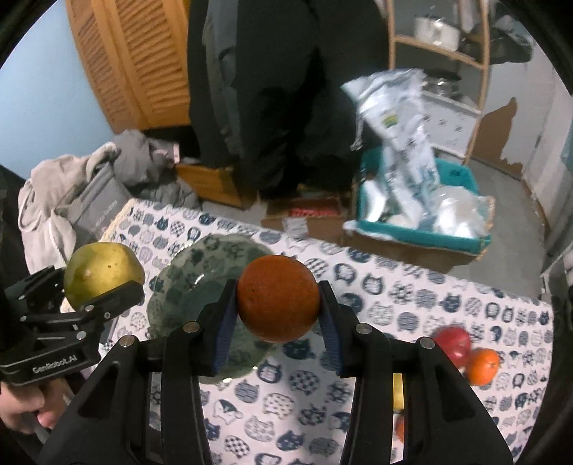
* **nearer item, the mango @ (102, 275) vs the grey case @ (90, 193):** The mango.
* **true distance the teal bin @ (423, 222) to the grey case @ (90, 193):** 0.856 m.
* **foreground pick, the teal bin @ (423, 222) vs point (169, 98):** The teal bin @ (423, 222).
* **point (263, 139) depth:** 0.466 m.
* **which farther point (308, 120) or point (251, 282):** Point (308, 120).
